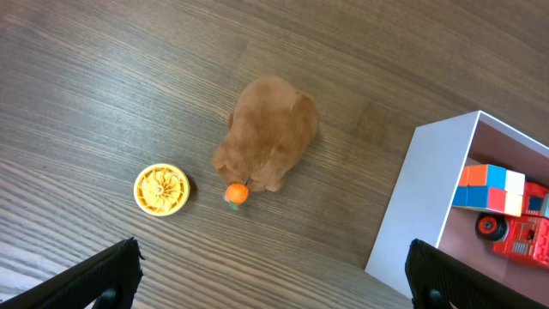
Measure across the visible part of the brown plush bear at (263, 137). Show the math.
Actual size: about 10.0 cm
Opposite edges: (235, 182), (294, 89)
Apparent size = sqrt((294 - 235)^2 + (182 - 89)^2) = 110 px
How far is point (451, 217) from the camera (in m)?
0.350
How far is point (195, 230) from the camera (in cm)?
29.4
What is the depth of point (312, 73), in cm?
33.5
